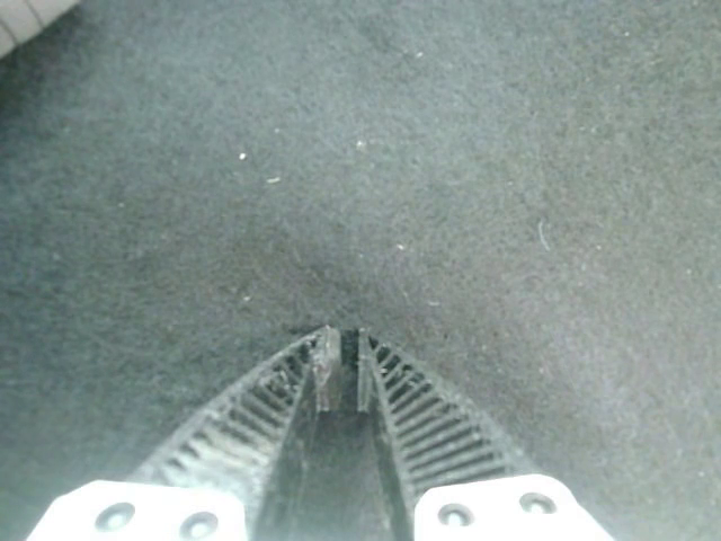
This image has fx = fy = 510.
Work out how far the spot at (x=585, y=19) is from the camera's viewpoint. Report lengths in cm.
15.8 centimetres.
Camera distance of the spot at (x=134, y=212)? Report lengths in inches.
5.7 inches.
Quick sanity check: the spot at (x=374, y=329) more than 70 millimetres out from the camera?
Yes.
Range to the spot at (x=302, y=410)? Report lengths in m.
0.106 metres.
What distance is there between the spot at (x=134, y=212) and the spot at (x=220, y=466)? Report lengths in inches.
3.4 inches.
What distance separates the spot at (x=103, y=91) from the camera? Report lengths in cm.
14.5 centimetres.
